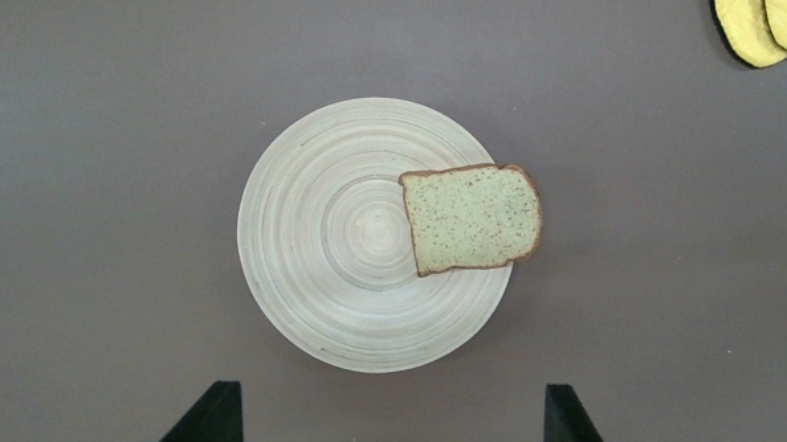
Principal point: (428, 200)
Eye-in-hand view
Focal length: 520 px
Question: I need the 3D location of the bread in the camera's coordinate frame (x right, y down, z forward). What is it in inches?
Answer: (1.9, 0.6, 21.0)

